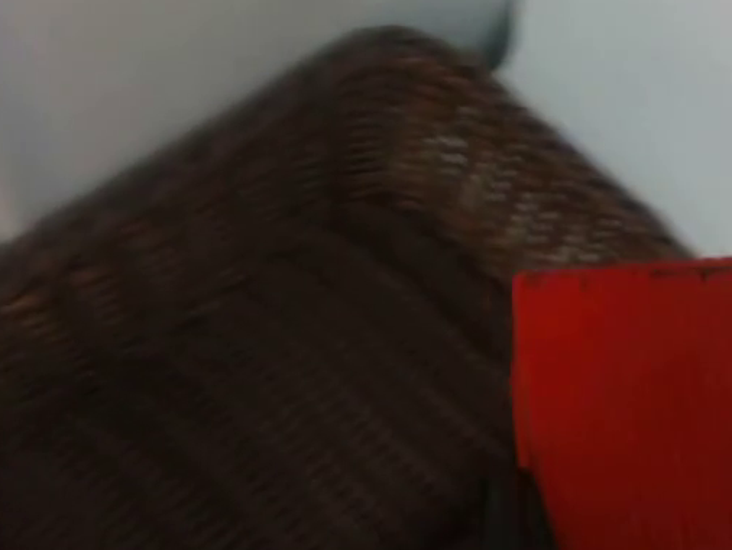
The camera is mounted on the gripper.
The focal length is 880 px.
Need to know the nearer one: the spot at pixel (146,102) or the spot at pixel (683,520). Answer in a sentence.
It looks like the spot at pixel (683,520) is nearer.
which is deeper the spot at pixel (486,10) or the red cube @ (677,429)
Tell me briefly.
The spot at pixel (486,10).
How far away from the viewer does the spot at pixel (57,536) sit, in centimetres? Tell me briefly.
30.4 cm or so.
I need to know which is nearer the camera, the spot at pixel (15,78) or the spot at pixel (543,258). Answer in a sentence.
It looks like the spot at pixel (15,78) is nearer.
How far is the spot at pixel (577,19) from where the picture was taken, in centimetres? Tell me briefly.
Around 45.0 cm.
